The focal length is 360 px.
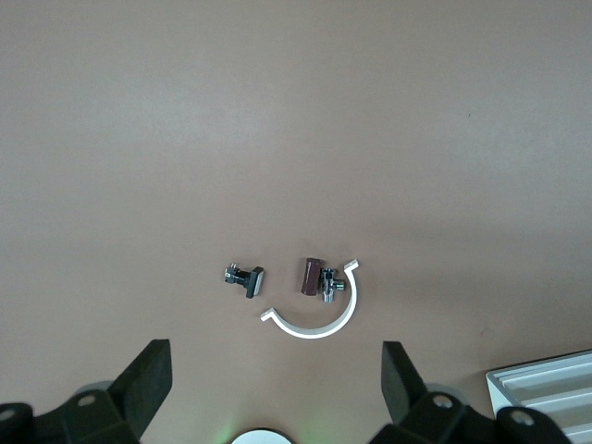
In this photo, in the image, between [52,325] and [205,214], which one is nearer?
[205,214]

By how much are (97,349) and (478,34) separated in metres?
0.872

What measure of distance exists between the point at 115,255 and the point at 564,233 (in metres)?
0.796

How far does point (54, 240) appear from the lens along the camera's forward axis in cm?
64.9

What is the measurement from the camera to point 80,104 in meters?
0.605

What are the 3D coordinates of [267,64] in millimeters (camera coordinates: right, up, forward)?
(-51, 265, 585)

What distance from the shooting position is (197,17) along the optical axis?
57.6cm

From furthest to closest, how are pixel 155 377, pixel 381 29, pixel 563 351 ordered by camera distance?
pixel 563 351
pixel 381 29
pixel 155 377

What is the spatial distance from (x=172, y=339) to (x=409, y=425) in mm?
657

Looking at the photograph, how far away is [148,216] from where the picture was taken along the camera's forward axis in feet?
2.084

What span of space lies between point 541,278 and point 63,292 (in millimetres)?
872

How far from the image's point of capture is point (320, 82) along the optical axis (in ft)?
1.925

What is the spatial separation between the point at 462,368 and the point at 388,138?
445mm

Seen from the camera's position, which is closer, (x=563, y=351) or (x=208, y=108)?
(x=208, y=108)

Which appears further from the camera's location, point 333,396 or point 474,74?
point 333,396

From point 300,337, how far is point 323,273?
12.6 cm

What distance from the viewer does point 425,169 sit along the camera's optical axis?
0.605 meters

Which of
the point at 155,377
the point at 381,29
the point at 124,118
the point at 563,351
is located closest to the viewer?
the point at 155,377

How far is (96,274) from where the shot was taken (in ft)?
2.155

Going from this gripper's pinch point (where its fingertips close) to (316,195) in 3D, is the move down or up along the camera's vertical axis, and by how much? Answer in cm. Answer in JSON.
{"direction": "up", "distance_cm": 11.4}

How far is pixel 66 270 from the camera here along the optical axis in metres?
0.657

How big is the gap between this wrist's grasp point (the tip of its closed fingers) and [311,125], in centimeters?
49.3

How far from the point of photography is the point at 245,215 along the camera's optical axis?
2.063ft

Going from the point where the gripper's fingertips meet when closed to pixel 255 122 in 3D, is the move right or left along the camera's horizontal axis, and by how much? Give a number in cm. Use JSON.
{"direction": "left", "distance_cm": 6.2}

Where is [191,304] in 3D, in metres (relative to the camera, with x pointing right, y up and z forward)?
(-0.198, -0.145, 0.661)

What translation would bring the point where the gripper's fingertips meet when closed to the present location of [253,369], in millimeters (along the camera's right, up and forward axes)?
(-75, -210, 514)

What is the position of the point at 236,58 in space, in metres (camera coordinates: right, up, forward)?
(-0.103, 0.274, 0.585)
